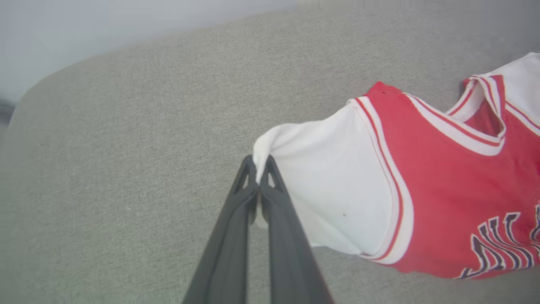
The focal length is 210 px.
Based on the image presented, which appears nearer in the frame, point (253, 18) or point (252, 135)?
point (252, 135)

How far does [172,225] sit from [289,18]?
13.58 inches

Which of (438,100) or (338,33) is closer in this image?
(438,100)

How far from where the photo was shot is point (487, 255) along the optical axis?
0.569 feet

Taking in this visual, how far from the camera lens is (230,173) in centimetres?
22.4

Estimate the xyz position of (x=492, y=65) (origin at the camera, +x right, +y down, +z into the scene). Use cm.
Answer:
(32.6, -11.7, 27.9)

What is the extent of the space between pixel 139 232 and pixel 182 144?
101 millimetres

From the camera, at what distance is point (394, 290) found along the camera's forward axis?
0.188 meters

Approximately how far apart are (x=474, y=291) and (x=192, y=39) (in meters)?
0.472

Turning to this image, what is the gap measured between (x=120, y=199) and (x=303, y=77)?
26.1 cm

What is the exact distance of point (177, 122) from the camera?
253 mm

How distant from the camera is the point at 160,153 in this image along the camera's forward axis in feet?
0.778

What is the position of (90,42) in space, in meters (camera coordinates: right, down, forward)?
(-0.401, -0.232, 0.441)

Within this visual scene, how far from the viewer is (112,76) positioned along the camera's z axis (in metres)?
0.298

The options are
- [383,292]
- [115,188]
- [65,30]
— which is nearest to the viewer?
[383,292]

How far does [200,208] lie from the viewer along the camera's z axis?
212 millimetres

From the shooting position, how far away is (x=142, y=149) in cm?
24.1
